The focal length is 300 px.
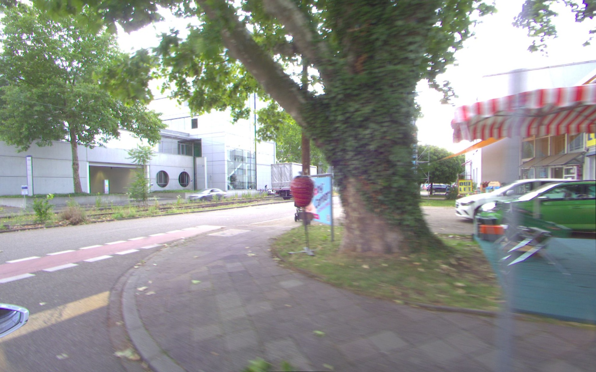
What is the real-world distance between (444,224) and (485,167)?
13.9 m

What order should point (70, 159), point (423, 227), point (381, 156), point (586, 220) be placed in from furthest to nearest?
point (70, 159)
point (586, 220)
point (423, 227)
point (381, 156)

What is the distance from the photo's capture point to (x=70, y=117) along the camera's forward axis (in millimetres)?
28577

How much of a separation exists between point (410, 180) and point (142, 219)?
13856 mm

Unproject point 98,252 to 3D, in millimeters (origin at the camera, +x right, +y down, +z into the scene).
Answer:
(-4652, 1371, 7095)

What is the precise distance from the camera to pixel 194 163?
5063 cm

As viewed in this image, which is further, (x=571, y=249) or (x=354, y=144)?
(x=571, y=249)

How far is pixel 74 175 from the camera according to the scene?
3407 centimetres

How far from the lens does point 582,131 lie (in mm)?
5948

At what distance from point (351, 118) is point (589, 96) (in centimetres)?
267

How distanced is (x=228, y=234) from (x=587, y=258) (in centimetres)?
812

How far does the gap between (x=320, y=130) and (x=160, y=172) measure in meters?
48.4

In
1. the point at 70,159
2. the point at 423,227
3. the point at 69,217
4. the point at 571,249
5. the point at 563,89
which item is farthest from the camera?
the point at 70,159

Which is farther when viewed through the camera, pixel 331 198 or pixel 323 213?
pixel 323 213

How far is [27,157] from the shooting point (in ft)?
99.2

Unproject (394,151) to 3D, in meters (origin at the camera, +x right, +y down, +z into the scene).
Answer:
(1.39, -0.57, 4.42)

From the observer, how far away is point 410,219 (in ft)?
15.4

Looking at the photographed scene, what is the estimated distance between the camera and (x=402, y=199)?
4.73m

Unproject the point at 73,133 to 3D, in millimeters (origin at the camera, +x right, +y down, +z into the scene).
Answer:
(-21316, -5347, 28894)

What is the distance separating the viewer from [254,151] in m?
54.4

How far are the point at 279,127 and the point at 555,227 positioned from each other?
10.7 m

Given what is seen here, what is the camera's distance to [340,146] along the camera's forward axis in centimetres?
485

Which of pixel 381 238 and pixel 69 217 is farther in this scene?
pixel 69 217
